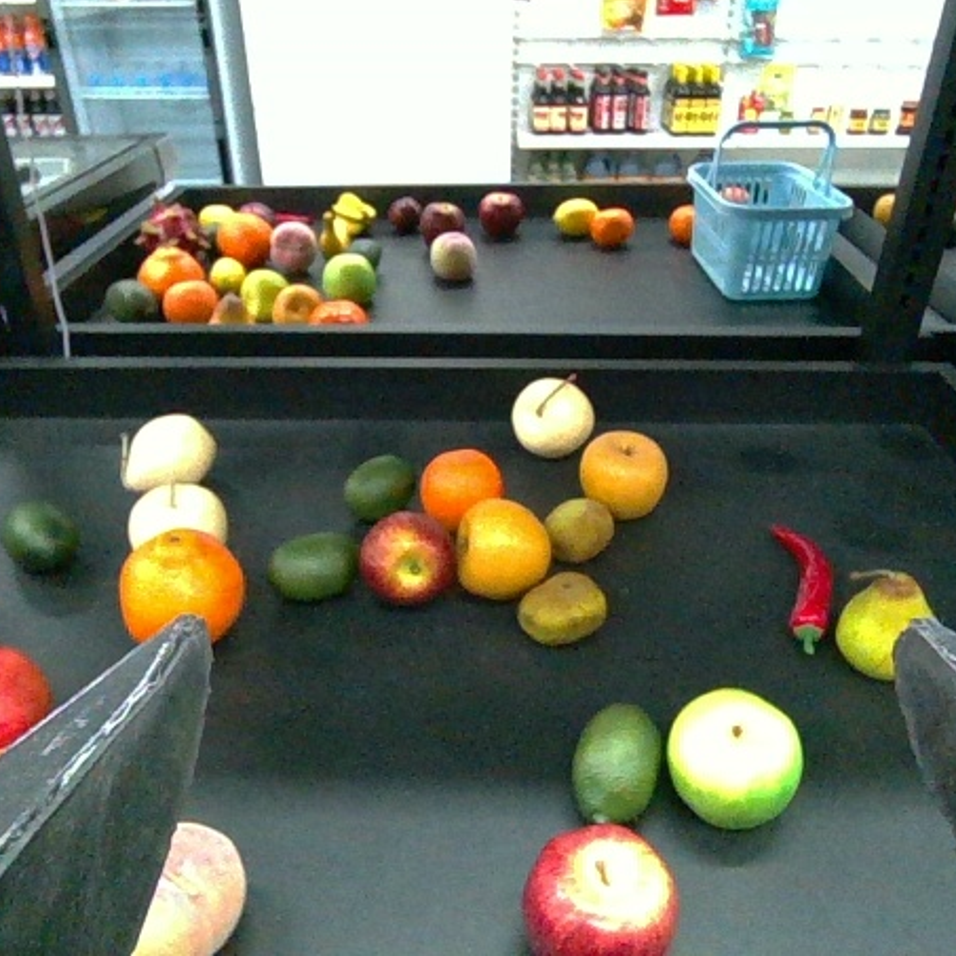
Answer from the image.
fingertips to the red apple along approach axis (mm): 188
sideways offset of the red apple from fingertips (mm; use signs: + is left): -56
